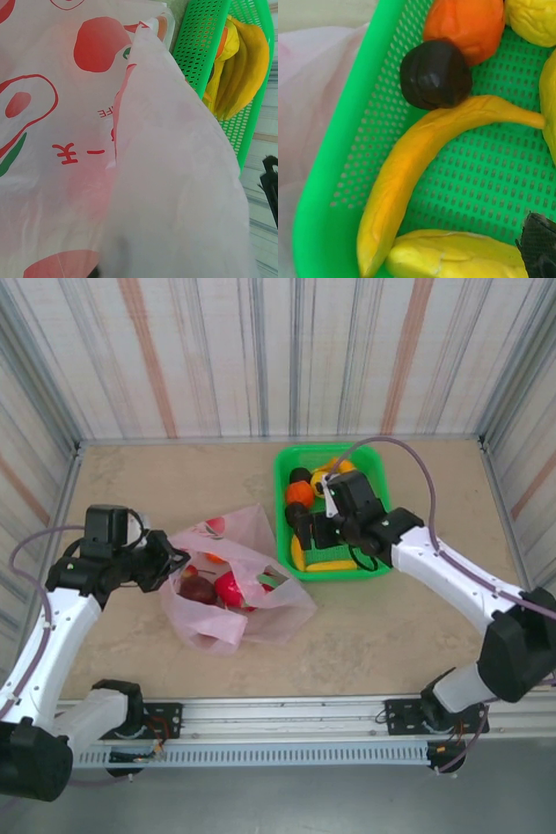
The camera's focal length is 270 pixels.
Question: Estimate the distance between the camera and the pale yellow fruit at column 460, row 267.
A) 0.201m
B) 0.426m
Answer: A

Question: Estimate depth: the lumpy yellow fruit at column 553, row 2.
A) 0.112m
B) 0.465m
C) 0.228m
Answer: C

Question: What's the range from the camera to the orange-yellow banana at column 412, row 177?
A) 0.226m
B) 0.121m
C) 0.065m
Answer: A

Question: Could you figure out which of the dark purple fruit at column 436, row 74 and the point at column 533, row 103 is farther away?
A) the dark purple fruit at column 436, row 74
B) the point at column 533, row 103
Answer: B

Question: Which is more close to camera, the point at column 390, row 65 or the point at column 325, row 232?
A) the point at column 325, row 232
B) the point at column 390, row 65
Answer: A

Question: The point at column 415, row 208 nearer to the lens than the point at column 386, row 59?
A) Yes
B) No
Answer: B

